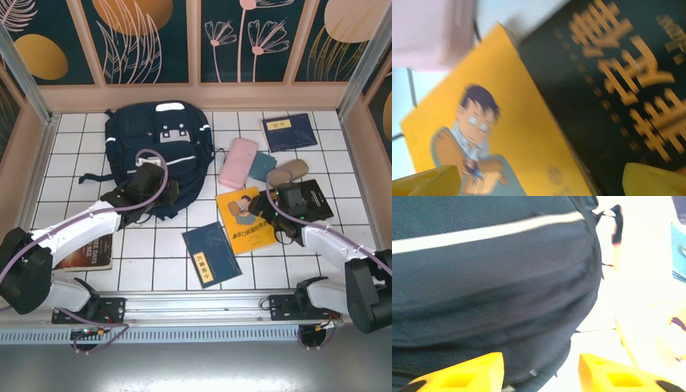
hand-cam up/down offset from the tool axis to the black book seen at (x=611, y=80):
Up: 3.6 cm.
axial distance tip to the black book seen at (x=611, y=80):
3.1 cm.
the yellow book seen at (x=512, y=145) offset left or right of the gripper:
Left: 1.8 cm.
